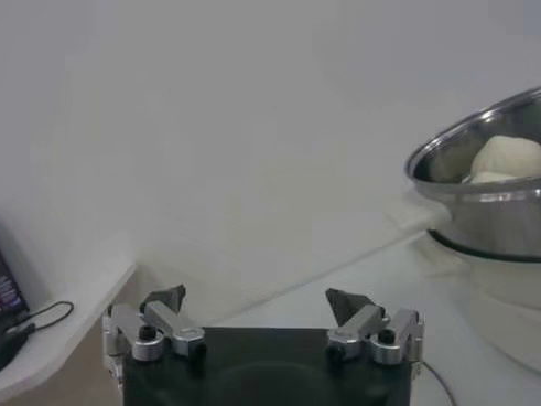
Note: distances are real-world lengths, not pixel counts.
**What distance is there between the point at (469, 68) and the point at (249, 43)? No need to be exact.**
40cm

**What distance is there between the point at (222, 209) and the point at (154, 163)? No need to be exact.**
16cm

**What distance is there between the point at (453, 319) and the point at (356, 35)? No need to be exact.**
49cm

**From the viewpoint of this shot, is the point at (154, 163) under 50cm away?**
no

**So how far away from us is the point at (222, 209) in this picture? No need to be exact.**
73cm

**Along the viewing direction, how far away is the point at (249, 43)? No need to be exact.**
67cm

